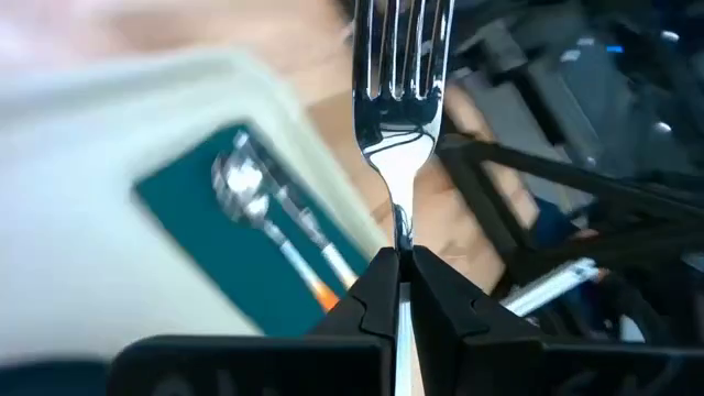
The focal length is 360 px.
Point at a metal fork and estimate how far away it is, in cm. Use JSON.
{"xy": [397, 116], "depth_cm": 11.2}
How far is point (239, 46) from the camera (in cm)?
40.4
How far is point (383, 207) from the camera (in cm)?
44.5
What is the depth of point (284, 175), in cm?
37.0
